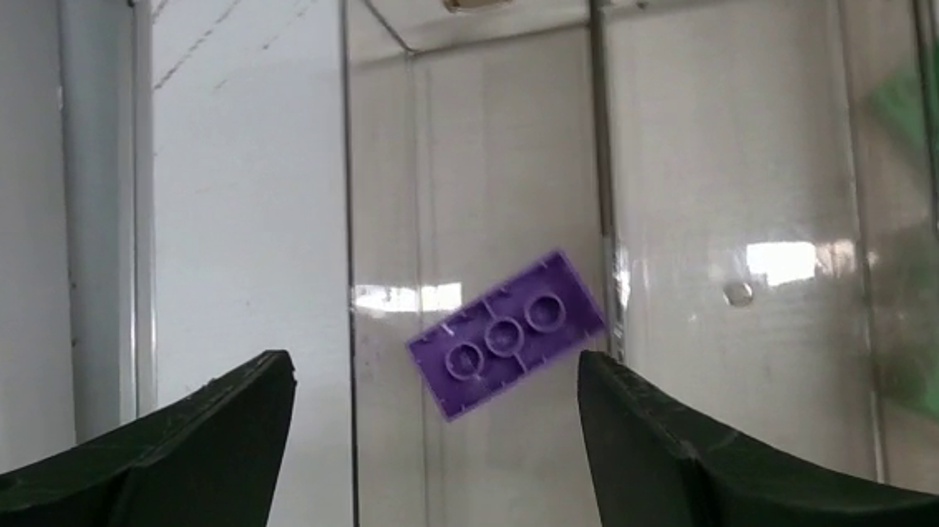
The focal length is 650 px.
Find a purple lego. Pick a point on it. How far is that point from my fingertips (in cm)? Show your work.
Where the fingertips would meet: at (430, 365), depth ≈ 14.9 cm
Purple lego: at (541, 314), depth ≈ 21.2 cm
Ahead = object depth − fingertip depth = 21.2 − 14.9 = 6.3 cm
Right of the fingertips ≈ 3.4 cm
Down from the fingertips ≈ -1.0 cm
Total distance = √(ahead² + right² + down²) = √(6.3² + 3.4² + (-1.0)²) = 7.2 cm
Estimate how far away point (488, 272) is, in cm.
24.6
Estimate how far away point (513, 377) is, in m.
0.212
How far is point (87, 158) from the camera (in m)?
0.397
